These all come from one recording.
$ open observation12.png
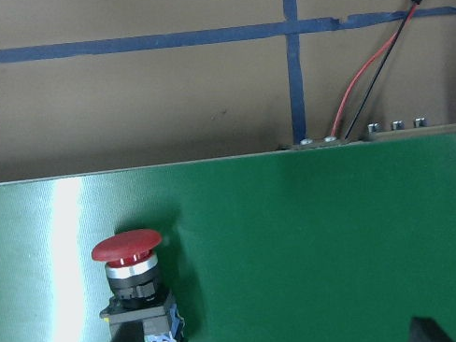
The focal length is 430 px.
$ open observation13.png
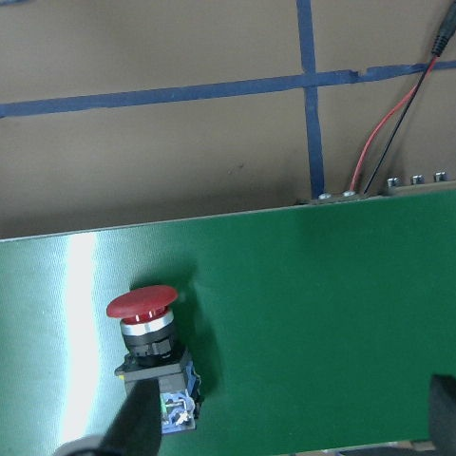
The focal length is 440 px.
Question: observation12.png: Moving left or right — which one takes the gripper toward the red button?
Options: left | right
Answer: left

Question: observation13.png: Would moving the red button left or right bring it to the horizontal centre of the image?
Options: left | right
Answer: right

